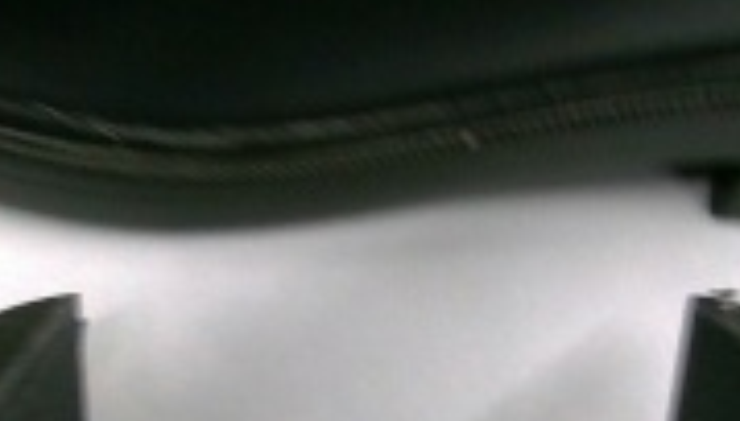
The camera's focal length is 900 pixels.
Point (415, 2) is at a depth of 11.5 centimeters.
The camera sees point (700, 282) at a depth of 14.5 centimeters.
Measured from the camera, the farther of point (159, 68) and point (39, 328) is point (159, 68).
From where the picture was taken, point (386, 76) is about 11.8 centimeters away.
